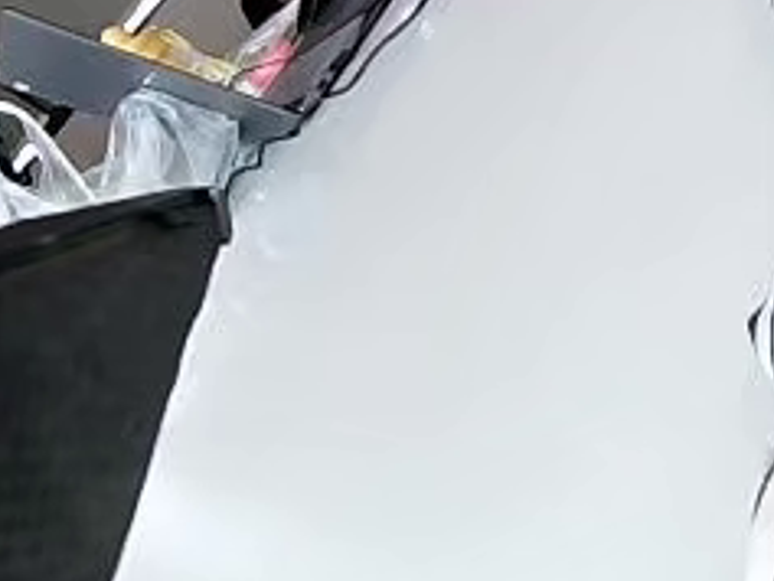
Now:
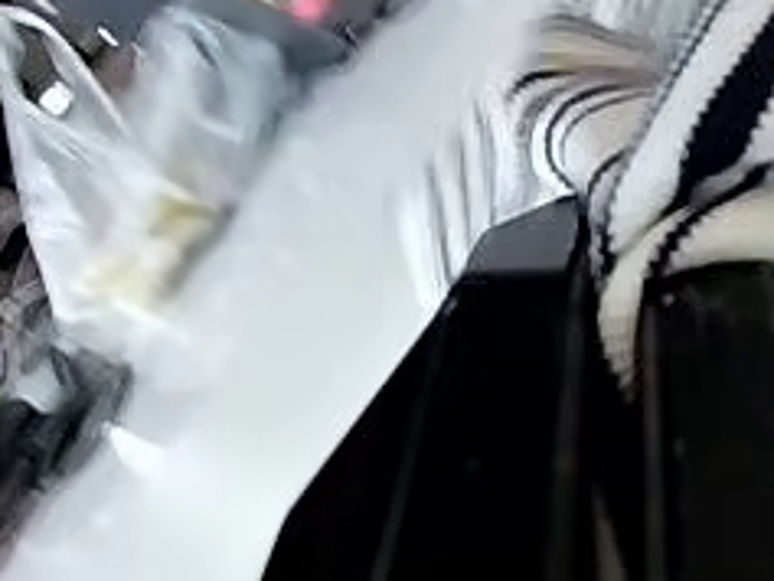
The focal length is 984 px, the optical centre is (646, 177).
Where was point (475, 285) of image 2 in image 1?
on the gripper
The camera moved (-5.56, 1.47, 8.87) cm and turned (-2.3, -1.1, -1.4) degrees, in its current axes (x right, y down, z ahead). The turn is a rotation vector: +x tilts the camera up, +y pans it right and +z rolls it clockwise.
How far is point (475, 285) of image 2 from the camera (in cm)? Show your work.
Same point in image 1: it moves with the camera, so can't triangulate
Estimated depth ≈ 7.4 cm
